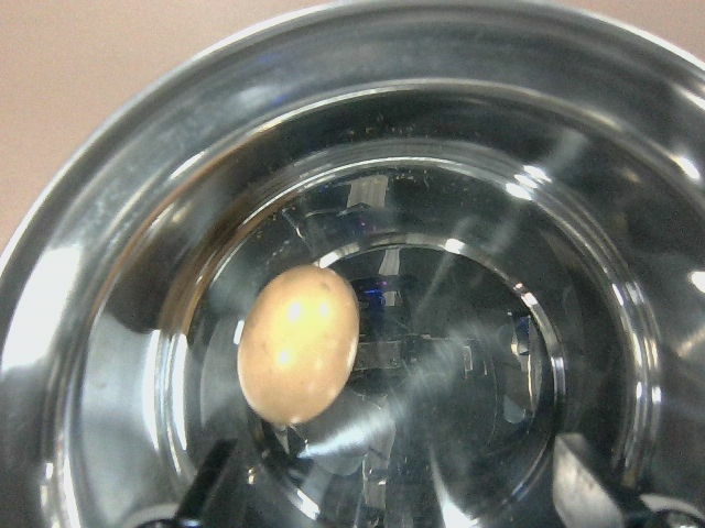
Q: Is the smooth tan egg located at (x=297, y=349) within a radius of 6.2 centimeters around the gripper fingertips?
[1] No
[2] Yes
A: [2]
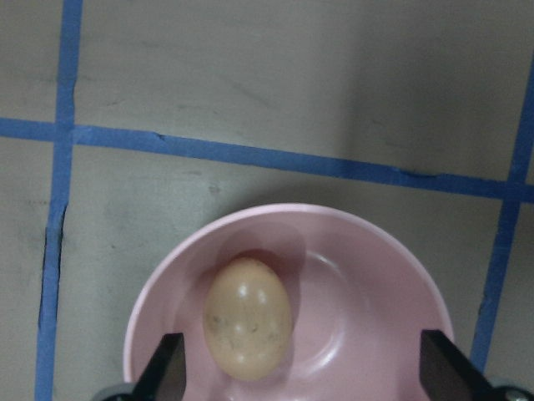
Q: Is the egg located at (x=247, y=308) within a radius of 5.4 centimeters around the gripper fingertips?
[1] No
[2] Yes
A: [2]
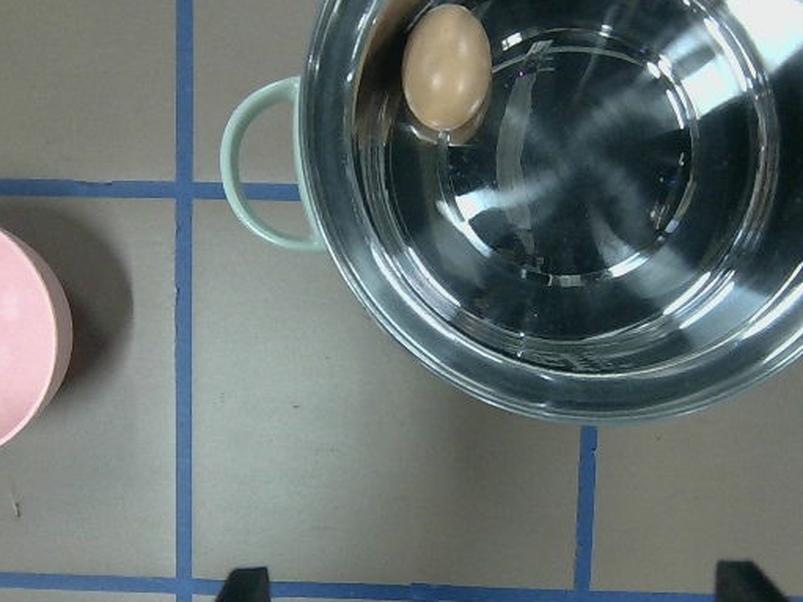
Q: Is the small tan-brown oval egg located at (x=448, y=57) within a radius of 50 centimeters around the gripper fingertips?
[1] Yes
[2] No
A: [1]
